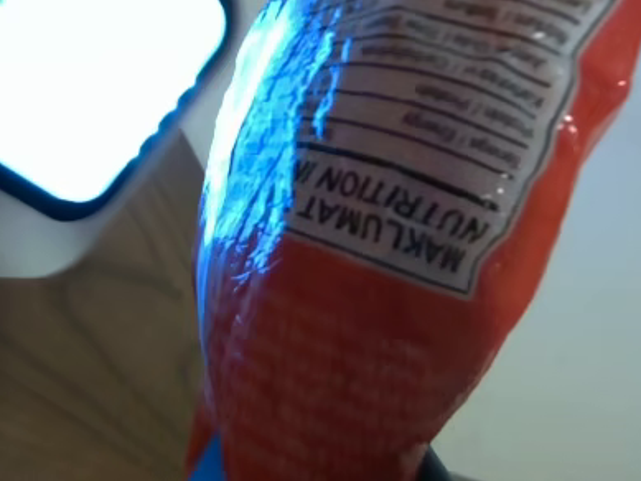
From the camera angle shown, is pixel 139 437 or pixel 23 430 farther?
pixel 139 437

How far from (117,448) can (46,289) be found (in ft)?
0.39

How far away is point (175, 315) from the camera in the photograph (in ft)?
1.09

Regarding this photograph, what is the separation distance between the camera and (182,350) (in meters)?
0.35

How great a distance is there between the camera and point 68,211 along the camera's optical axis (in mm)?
150

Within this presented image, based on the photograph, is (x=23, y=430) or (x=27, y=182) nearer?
(x=27, y=182)

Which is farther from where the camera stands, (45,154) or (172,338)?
(172,338)

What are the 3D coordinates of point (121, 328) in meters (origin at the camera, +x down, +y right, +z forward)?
(0.047, -0.108, 0.285)

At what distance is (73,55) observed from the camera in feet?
0.45

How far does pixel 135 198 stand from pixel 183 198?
0.142ft

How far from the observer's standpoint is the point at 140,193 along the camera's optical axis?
283 mm

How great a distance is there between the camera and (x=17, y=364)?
0.734ft

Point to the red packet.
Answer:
(393,274)

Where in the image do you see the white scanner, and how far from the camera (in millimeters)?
(46, 93), 136 millimeters

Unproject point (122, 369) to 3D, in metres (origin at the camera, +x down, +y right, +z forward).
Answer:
(0.072, -0.110, 0.292)

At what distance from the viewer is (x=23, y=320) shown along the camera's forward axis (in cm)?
22.4

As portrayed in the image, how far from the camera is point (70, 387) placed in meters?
0.26

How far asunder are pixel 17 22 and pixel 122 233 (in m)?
0.16

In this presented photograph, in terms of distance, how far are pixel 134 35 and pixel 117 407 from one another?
0.719ft
